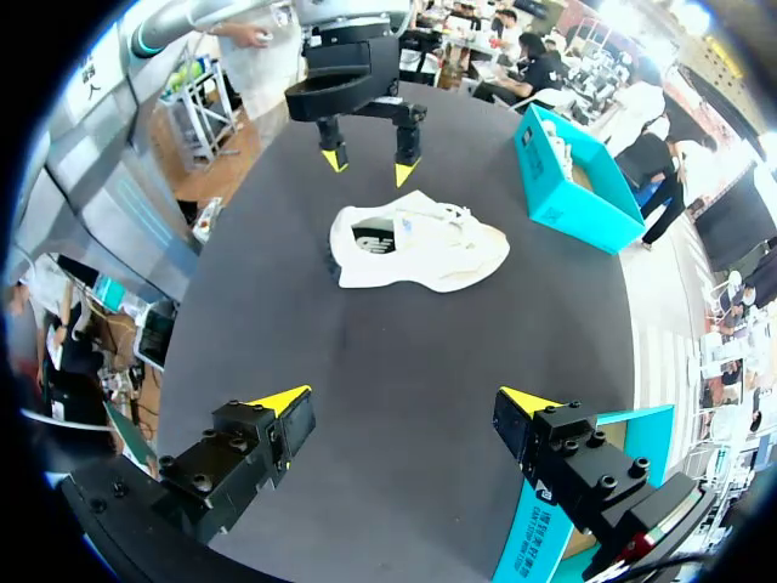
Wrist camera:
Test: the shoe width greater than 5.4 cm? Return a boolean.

true

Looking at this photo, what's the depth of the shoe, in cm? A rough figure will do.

about 32 cm

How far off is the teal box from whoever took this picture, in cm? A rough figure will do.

about 62 cm

